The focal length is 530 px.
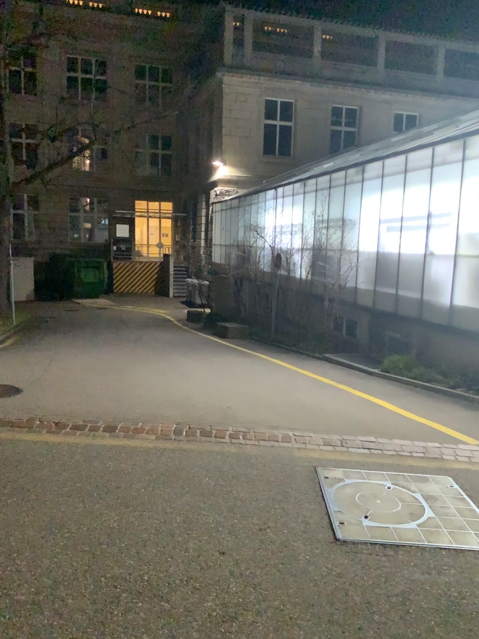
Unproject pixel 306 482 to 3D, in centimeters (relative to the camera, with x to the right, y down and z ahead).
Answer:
(52, 128, 400)

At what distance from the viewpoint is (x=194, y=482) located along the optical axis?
390 centimetres

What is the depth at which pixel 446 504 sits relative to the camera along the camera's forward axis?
373cm

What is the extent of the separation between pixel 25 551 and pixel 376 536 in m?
2.04

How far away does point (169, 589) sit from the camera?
2.65 m

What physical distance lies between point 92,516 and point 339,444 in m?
2.34

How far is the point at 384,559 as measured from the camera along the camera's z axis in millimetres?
3016

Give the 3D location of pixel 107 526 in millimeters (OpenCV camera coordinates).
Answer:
(-792, 1292, 3197)

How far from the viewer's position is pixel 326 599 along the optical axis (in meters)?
2.65

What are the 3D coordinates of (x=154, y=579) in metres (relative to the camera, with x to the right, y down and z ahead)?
(-0.43, 1.37, 2.72)

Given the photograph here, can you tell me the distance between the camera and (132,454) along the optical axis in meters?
4.32

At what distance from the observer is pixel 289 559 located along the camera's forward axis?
297 centimetres

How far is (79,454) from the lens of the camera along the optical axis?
4238 millimetres

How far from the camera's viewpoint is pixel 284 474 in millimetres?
4121
